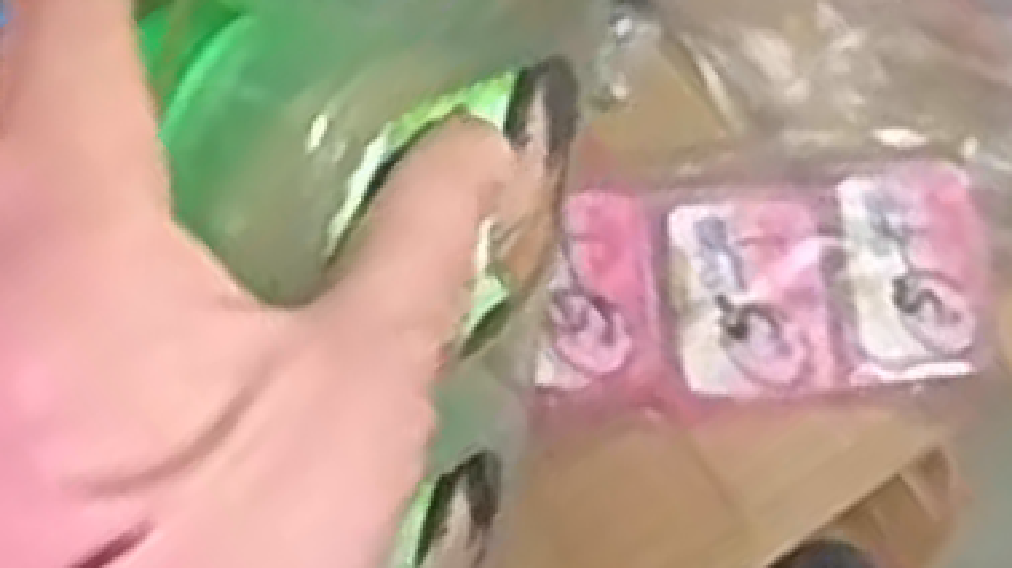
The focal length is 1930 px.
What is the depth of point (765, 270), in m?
0.89
